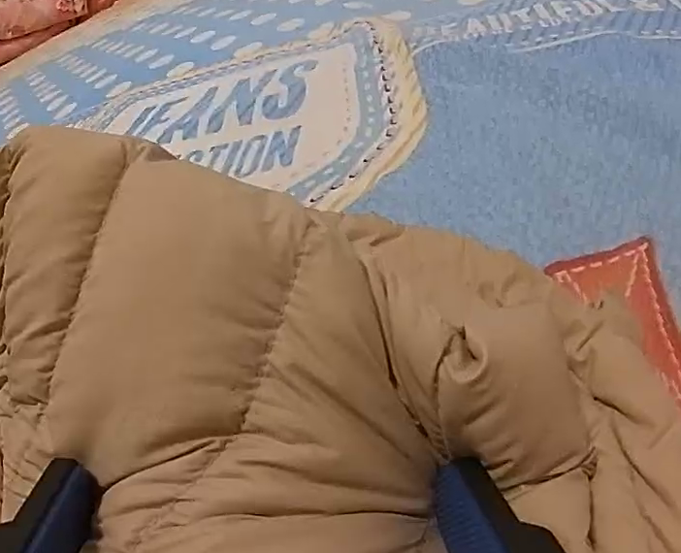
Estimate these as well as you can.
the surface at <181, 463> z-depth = 10.0 centimeters
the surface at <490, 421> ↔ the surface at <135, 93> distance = 57.3 centimeters
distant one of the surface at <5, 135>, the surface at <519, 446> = The surface at <5, 135>
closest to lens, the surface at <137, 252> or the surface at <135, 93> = The surface at <137, 252>
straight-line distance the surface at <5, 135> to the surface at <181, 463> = 70.0 centimeters
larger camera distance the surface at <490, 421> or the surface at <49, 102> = The surface at <49, 102>
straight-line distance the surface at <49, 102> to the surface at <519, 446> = 74.7 centimeters
